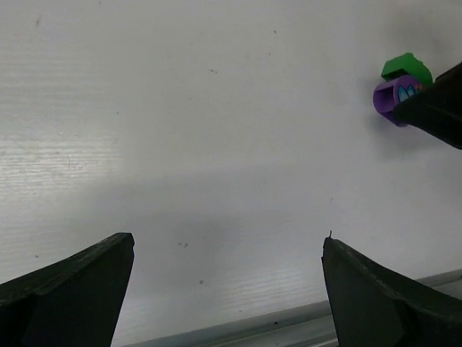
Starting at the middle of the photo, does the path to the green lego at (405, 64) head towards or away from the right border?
towards
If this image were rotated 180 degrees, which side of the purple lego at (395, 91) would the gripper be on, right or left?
right
